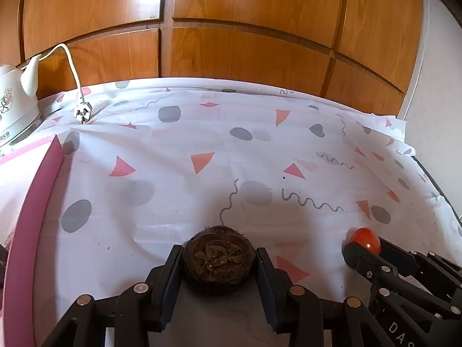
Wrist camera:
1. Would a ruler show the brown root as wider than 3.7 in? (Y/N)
N
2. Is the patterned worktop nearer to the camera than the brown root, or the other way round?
the brown root
